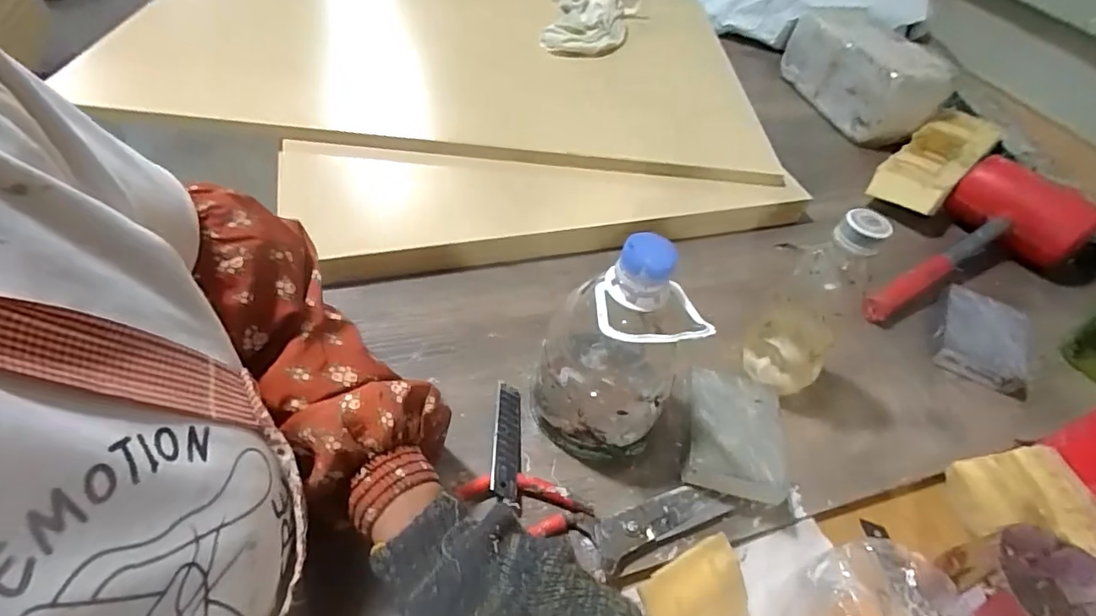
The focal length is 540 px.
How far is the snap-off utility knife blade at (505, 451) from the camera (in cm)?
40.4
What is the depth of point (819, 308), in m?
0.382
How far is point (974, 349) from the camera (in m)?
0.500
